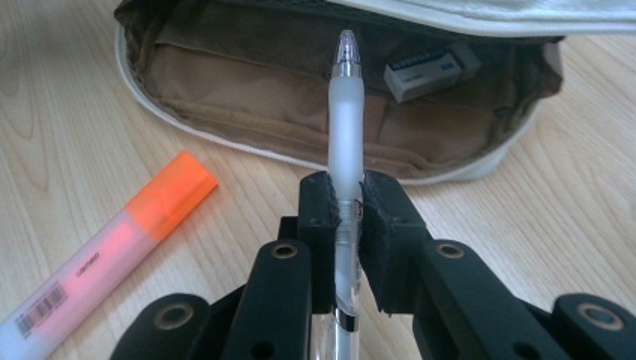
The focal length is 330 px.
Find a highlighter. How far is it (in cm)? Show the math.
Position in the image: (113, 248)
Opposite edges: (85, 244), (121, 282)
Span in pixels = sqrt((121 - 85)^2 + (282 - 244)^2) = 52 px
Physical span ≈ 2.4 cm
Distance from the camera = focal length * physical span / span in pixels = 330 * 2.4 / 52 = 15.2 cm
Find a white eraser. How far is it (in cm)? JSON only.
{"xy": [431, 71], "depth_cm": 14.8}
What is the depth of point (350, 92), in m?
0.093
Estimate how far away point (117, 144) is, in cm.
18.3
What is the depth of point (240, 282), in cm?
15.0
